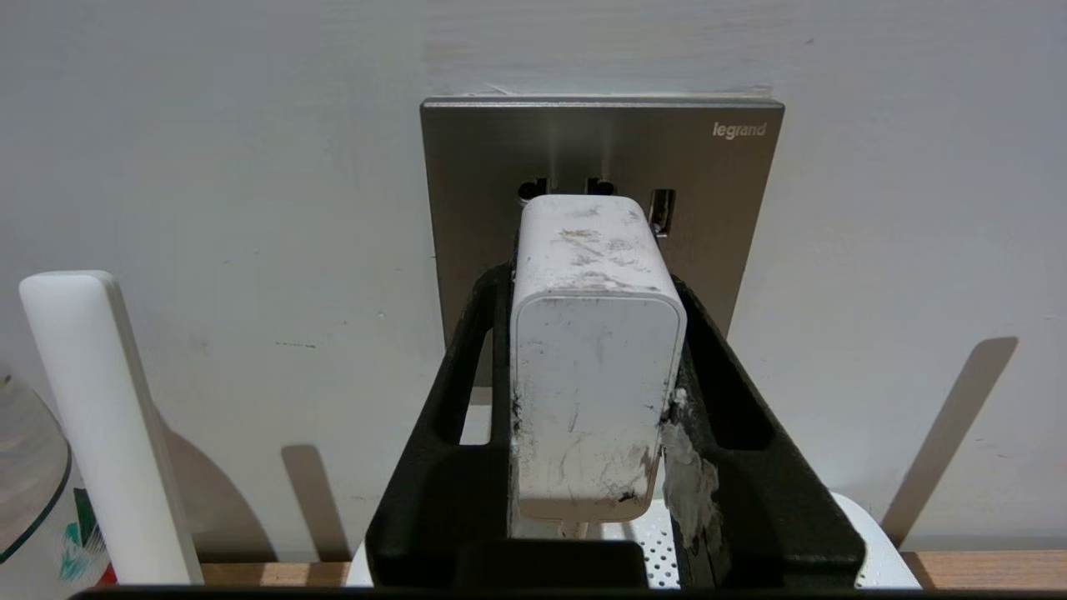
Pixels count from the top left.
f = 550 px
At its longest, the adapter measures roughly 7.0cm.
From the image, the width of the adapter is estimated at 3.0cm.
The depth of the wall socket is 15.1cm.
